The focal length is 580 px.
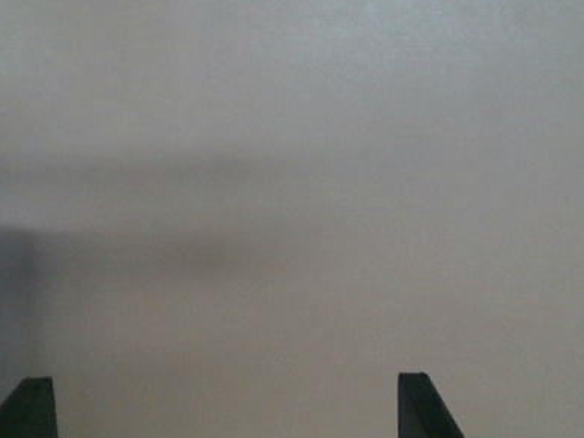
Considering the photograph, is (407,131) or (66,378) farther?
(66,378)

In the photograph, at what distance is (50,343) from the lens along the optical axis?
26.32 inches

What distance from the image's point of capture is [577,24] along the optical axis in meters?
0.58

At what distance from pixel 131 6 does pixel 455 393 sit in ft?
1.80

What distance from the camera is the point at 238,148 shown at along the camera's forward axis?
24.04 inches

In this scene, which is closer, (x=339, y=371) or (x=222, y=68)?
(x=222, y=68)

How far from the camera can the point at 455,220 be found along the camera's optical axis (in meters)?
0.63

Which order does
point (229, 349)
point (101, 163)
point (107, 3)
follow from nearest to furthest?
point (107, 3) < point (101, 163) < point (229, 349)

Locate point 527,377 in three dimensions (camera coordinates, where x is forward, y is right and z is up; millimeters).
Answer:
(672, 261, -175)

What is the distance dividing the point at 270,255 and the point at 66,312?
242 millimetres

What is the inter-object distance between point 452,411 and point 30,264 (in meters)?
0.50

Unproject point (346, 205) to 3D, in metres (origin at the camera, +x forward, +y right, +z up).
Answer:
(0.625, 0.058, 0.015)

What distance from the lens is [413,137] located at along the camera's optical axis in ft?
1.99

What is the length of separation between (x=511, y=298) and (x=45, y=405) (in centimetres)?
58.5

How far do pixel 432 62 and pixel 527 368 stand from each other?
35.4cm

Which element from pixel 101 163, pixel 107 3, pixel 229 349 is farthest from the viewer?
pixel 229 349

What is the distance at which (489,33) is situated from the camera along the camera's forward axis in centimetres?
57.9

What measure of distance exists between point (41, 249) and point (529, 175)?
0.53 m

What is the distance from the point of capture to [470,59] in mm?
586

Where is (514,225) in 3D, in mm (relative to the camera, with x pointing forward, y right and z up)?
(629, 235, -5)

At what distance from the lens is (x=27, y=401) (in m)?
0.14

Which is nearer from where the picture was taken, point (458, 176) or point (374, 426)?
point (458, 176)

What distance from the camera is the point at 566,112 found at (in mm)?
599
